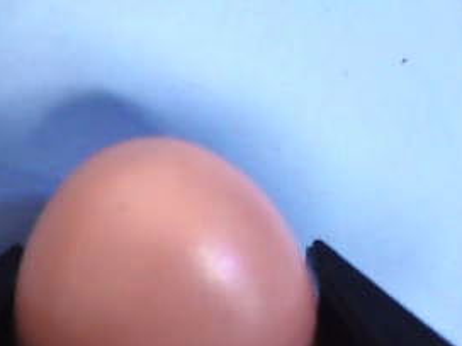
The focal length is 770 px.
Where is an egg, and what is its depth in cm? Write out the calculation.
Pixel: (167, 295)
Opposite edges: (16, 312), (315, 312)
Size in the image = 315 − 16 = 299 px
True size ≈ 4.0 cm
Depth = focal length × true size ÷ size in the image = 770 × 4.0 ÷ 299 = 10.3 cm
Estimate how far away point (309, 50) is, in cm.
15.9
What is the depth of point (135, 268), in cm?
9.9
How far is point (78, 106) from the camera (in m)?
0.149
